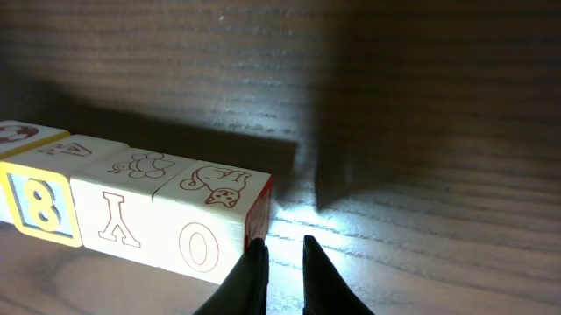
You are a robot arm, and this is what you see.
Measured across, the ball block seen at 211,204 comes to 38 mm.
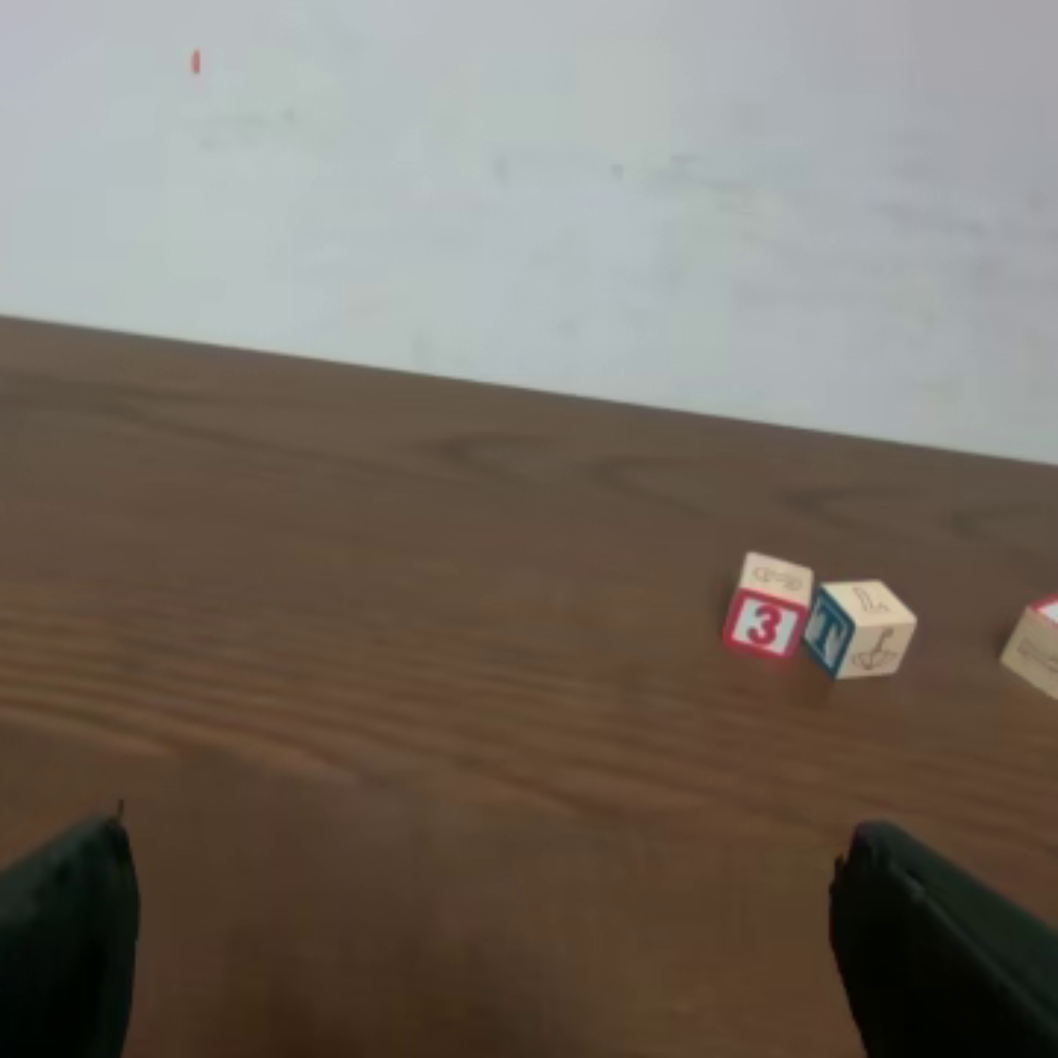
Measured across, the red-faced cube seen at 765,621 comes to 29 mm.
